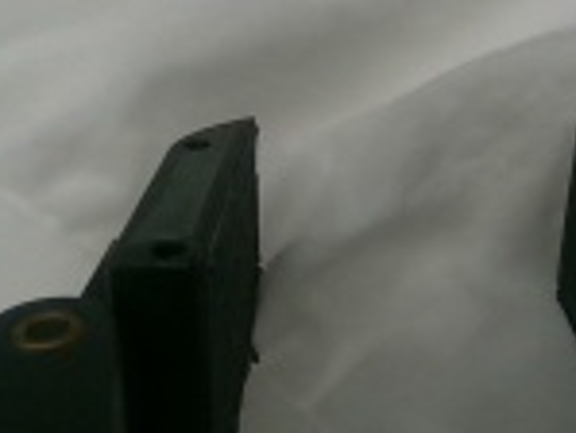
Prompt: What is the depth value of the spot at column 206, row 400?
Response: ~76 mm

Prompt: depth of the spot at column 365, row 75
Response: ~143 mm

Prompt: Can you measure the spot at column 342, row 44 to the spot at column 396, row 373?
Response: ~70 mm

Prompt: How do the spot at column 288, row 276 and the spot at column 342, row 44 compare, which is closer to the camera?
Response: the spot at column 288, row 276

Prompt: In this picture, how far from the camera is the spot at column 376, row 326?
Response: ~104 mm

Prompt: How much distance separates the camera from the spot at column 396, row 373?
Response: ~100 mm

